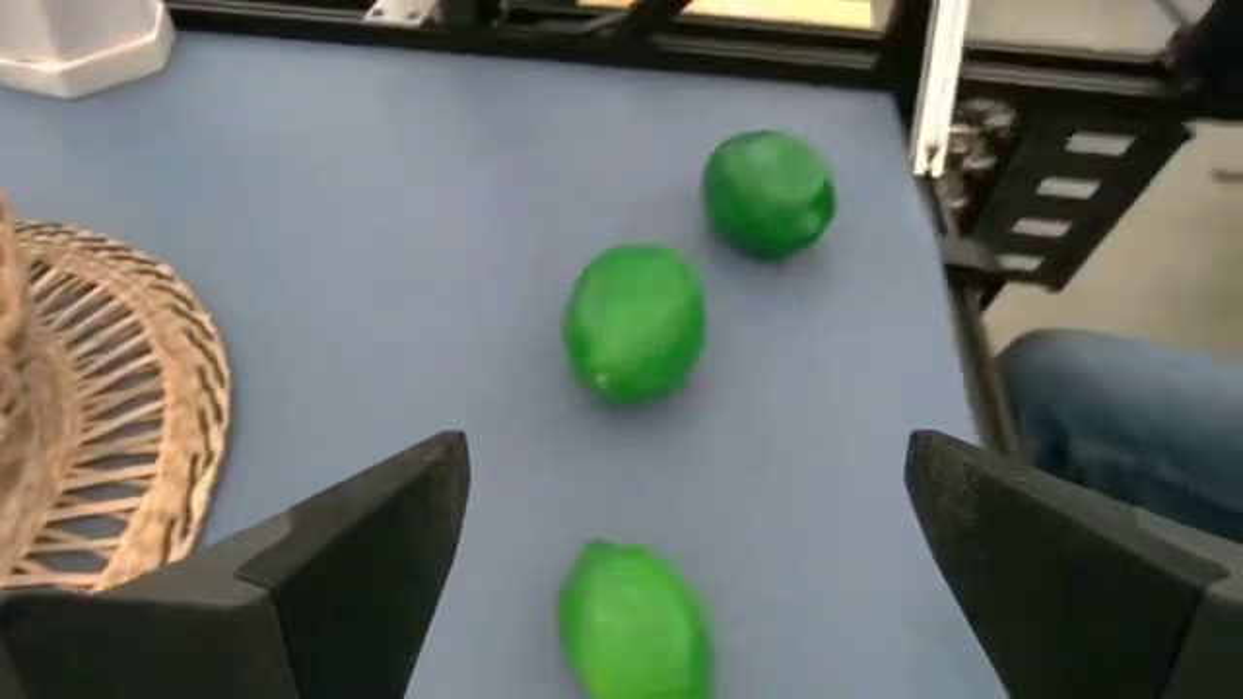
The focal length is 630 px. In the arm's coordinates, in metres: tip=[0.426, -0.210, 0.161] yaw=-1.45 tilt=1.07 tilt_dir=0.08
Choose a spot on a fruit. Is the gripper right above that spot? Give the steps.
Fruit: pixel (636, 641)
Where the gripper would land: (632, 662)
Error right in the picture: about 0.001 m
Error up in the picture: about 0.006 m
Picture right, in the arm's axes = (cos(yaw), sin(yaw)) = (cos(-1.45), sin(-1.45)) = (0.121, -0.993)
Picture up, in the arm's axes = (-sin(yaw), cos(yaw)) = (0.993, 0.121)
Move = error right * picture right + error up * picture up = 0.001 * (0.121, -0.993) + 0.006 * (0.993, 0.121) = (0.006, 0.000) m
Target = tip + move = (0.426, -0.210) + (0.006, 0.000) = (0.432, -0.210) m
Distance to move = sqrt(0.006^2 + 0.000^2) = 0.006 m
Lined up (within 0.02 m)? 0.006 < 0.02, so yes
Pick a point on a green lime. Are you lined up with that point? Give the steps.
Green lime: pixel (770, 200)
Where the gripper would land: (632, 662)
Error right in the picture: about 0.077 m
Error up in the picture: about 0.235 m
Picture right, in the arm's axes = (cos(yaw), sin(yaw)) = (cos(-1.45), sin(-1.45)) = (0.121, -0.993)
Picture up, in the arm's axes = (-sin(yaw), cos(yaw)) = (0.993, 0.121)
Move = error right * picture right + error up * picture up = 0.077 * (0.121, -0.993) + 0.235 * (0.993, 0.121) = (0.243, -0.048) m
Target = tip + move = (0.426, -0.210) + (0.243, -0.048) = (0.669, -0.258) m
Distance to move = sqrt(0.243^2 + (-0.048)^2) = 0.248 m
Lined up (within 0.02 m)? 0.248 >= 0.02, so no
